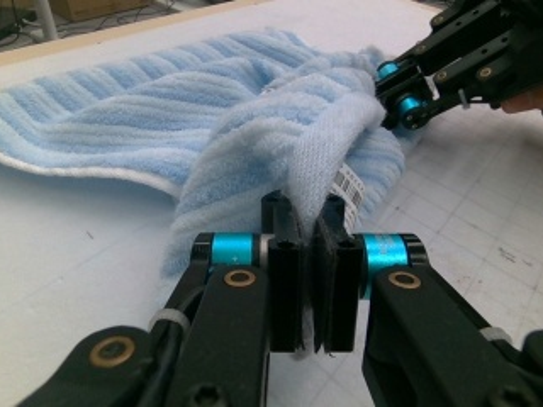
I'd like to know which is nearer the camera: the point at 289,224 or the small white tag. point at 289,224
Is it more than 10 centimeters from the camera to the point at 403,85? yep
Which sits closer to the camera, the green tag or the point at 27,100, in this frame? green tag not found
At what distance from the camera does the point at 56,175 appear? I need it in centimetres. Digits only. 17.6
